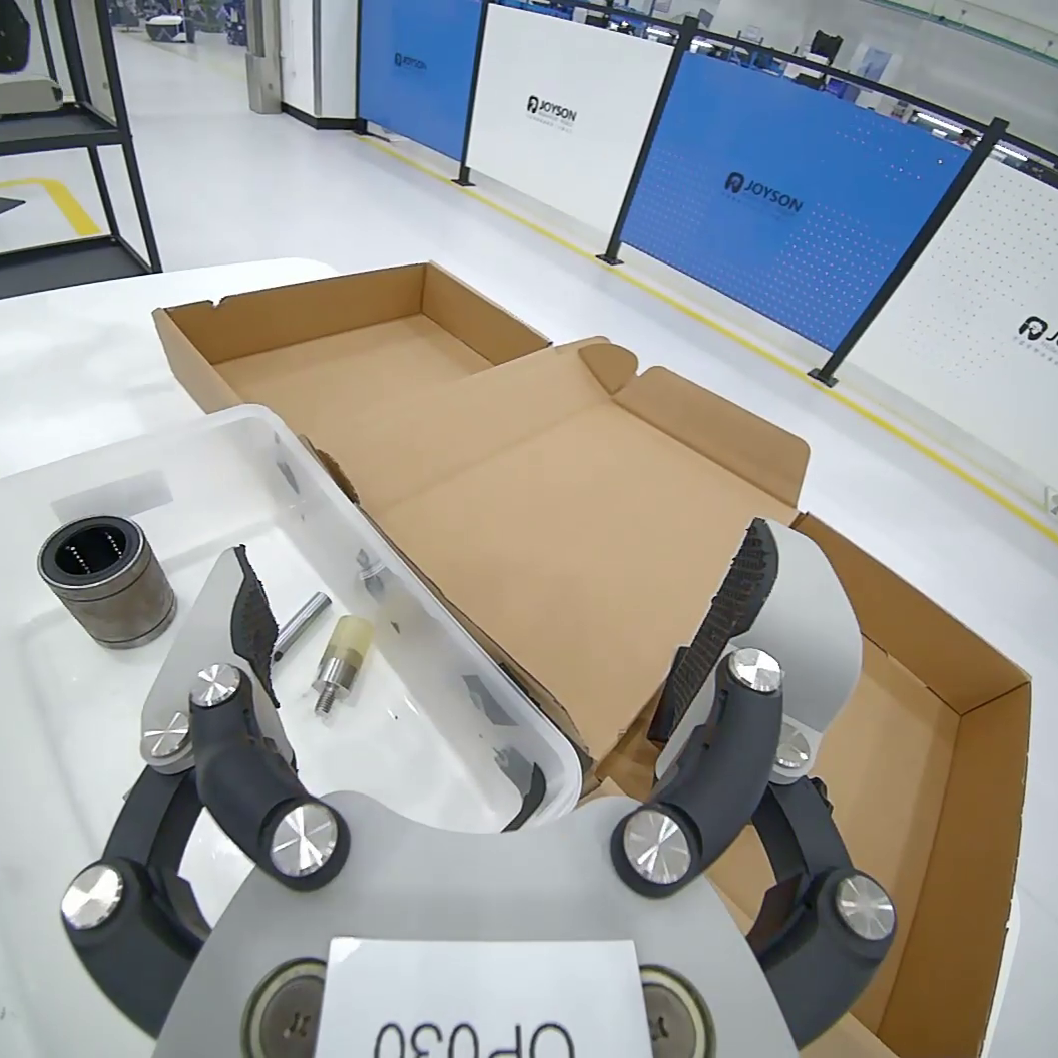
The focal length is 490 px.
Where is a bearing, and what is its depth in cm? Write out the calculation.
Position in the image: (106, 579)
Edges: (68, 524), (156, 636)
Span in the image = sqrt((156 - 68)**2 + (636 - 524)**2) = 142 px
True span ~ 8.1 cm
Depth = focal length * true span / span in the image = 490 * 8.1 / 142 = 28.0 cm
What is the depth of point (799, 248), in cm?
211.3
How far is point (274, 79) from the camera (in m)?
3.625
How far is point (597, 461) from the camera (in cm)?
41.7
